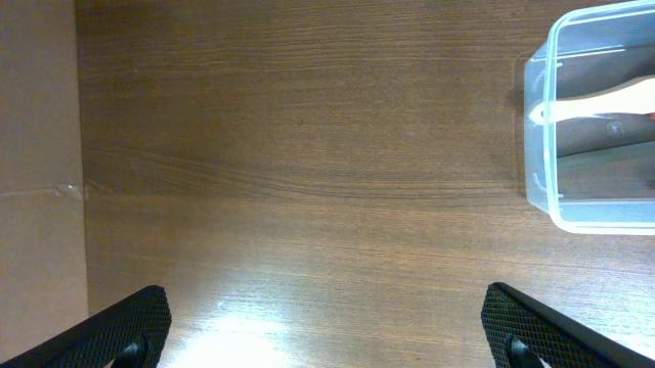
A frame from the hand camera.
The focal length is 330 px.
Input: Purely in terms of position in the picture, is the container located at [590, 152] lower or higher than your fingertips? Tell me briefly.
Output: The container located at [590, 152] is higher in the picture.
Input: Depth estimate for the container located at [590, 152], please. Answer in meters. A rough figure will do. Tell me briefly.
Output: Maybe 0.36 m.
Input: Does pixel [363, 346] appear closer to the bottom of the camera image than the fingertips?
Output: Yes.
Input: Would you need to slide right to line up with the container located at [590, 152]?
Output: yes
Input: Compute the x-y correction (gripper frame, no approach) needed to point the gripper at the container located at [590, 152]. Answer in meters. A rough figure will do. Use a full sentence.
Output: It's 0.28 m right and 0.05 m down in the gripper's frame.
